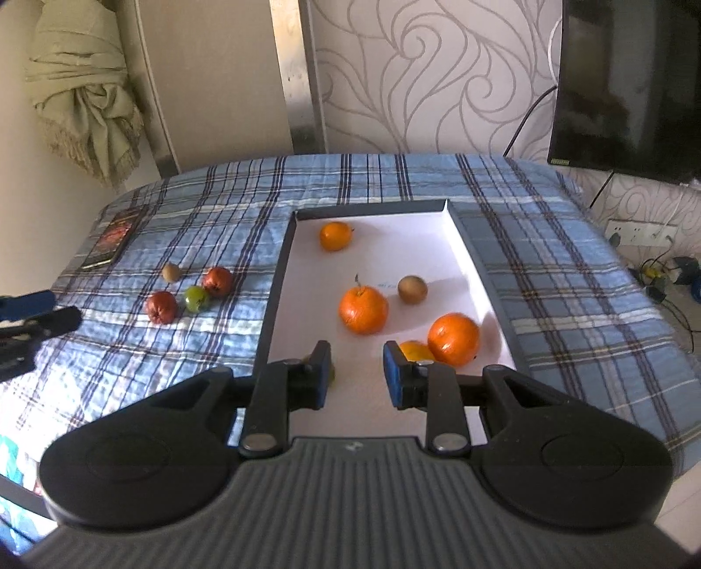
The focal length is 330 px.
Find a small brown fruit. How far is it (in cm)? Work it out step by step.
Location: (412, 289)
Edges: (397, 291), (427, 288)
Span in pixels = sqrt((427 - 397)^2 + (291 - 288)^2) = 30 px
Physical span: about 2.6 cm
Distance from the camera = focal length * physical span / span in pixels = 330 * 2.6 / 30 = 28.6 cm
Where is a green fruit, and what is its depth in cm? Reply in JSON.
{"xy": [196, 295], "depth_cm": 29.9}
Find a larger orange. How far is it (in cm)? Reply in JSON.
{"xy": [454, 335], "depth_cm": 21.6}
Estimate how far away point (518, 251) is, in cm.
33.7
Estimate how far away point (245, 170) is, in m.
0.517
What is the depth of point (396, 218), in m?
0.363
